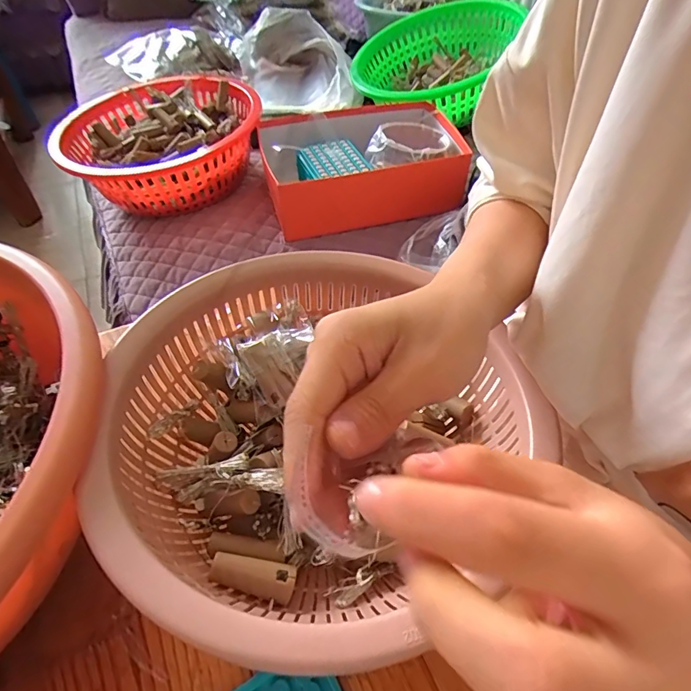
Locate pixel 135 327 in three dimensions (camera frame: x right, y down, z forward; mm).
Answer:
(-147, -13, 322)

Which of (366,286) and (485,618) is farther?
(366,286)

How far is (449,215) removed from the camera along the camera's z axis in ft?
2.130

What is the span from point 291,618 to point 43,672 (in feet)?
0.569

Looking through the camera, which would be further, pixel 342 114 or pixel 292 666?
pixel 342 114

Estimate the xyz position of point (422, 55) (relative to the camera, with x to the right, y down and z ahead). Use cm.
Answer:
(16.8, -63.6, 100.6)

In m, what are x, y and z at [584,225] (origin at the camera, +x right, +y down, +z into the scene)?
(0.112, -0.056, 0.214)

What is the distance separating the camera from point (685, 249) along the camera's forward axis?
7.49 inches

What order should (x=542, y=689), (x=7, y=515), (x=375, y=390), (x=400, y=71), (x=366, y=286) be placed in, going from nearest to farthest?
(x=542, y=689), (x=375, y=390), (x=7, y=515), (x=366, y=286), (x=400, y=71)

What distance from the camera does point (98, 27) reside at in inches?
56.91

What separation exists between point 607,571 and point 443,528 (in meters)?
0.035

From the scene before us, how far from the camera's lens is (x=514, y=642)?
0.287ft

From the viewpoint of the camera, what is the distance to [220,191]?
0.757 m

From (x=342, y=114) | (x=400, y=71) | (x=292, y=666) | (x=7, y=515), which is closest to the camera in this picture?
(x=292, y=666)

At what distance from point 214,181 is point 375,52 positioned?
502mm

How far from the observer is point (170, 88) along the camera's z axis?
0.812 meters

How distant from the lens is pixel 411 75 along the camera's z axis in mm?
963

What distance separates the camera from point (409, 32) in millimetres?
994

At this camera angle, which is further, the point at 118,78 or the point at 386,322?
the point at 118,78

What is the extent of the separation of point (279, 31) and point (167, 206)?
0.588 metres

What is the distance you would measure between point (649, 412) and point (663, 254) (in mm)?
72

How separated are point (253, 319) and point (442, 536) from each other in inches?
11.94

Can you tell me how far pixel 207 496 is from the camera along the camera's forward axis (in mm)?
321
